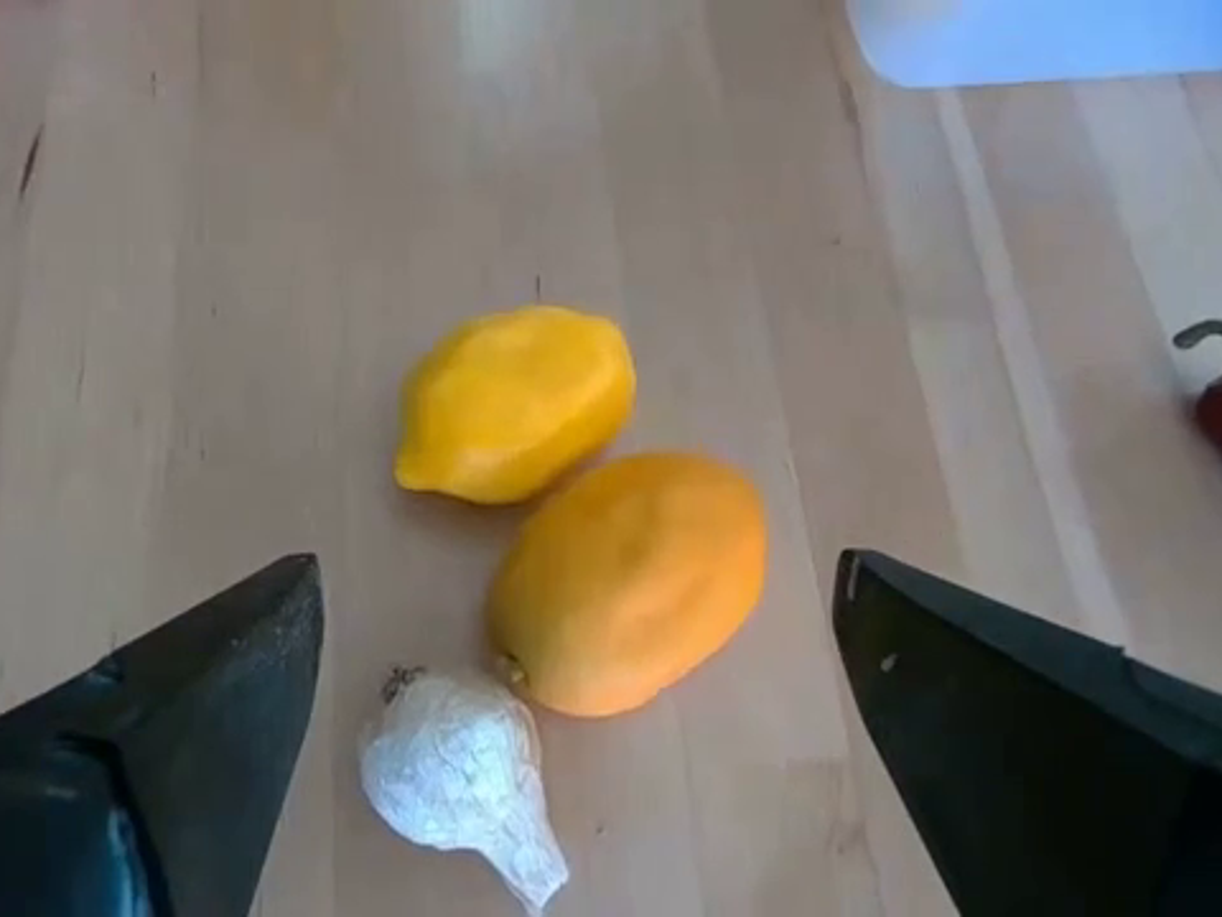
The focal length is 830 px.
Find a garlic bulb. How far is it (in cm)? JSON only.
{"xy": [462, 770], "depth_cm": 18.1}
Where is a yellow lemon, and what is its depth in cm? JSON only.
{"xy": [518, 401], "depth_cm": 20.7}
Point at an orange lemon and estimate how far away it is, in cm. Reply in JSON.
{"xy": [627, 584], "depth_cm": 18.4}
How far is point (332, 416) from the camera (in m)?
0.25
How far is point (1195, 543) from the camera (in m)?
0.26
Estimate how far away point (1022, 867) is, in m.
0.07
